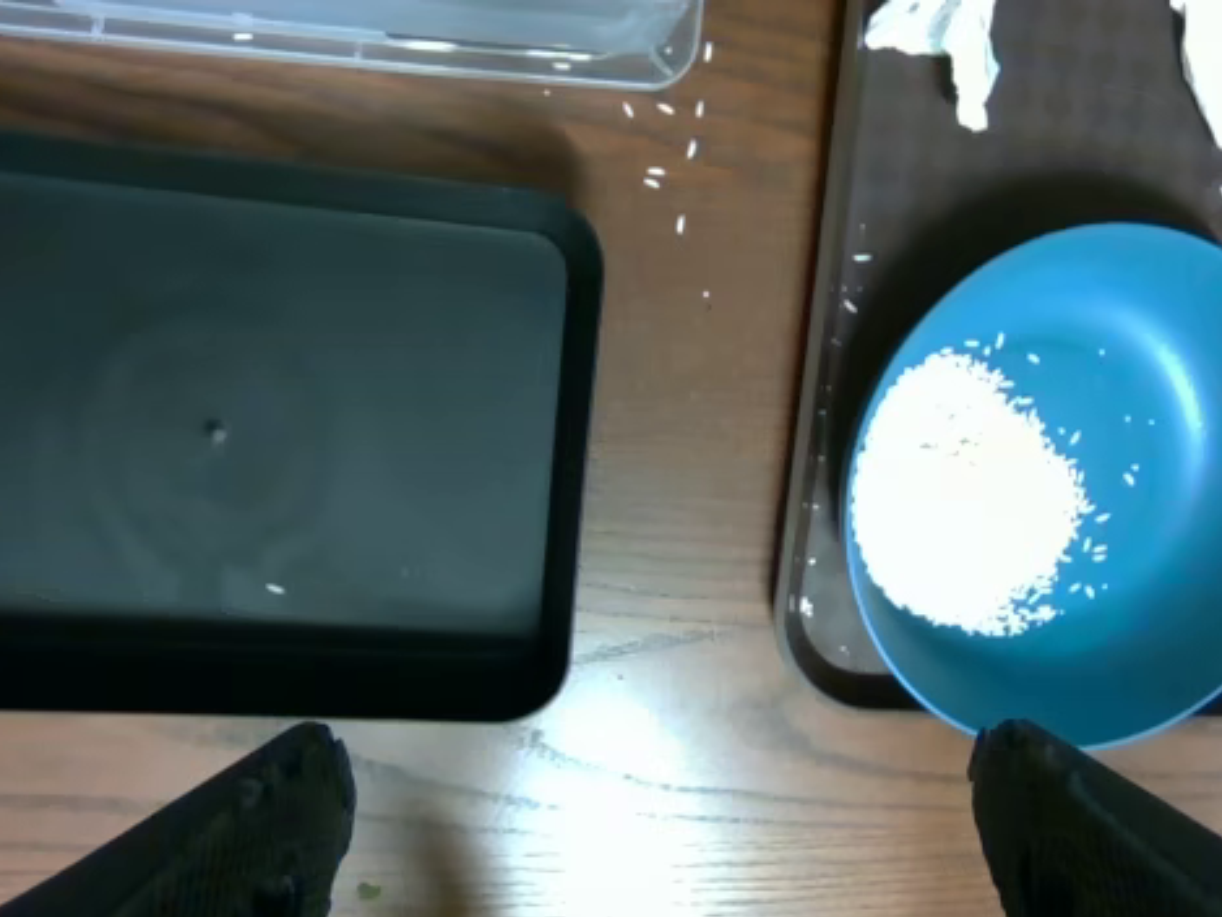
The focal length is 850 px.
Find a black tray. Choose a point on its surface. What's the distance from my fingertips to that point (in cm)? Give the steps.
Where the fingertips would meet: pixel (648, 771), depth: about 9.5 cm
Black tray: pixel (207, 433), depth: about 30.3 cm
Forward = object depth - fingertip depth = 30.3 - 9.5 = 20.8 cm
Right of the fingertips: about -16.1 cm
Down from the fingertips: about -4.7 cm
Total distance = sqrt(forward^2 + right^2 + down^2) = sqrt(20.8^2 + (-16.1)^2 + (-4.7)^2) = 26.7 cm
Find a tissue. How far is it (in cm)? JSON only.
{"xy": [1212, 61], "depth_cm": 33.7}
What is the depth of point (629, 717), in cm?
35.2
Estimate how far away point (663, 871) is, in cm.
36.7
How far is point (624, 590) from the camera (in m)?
0.34
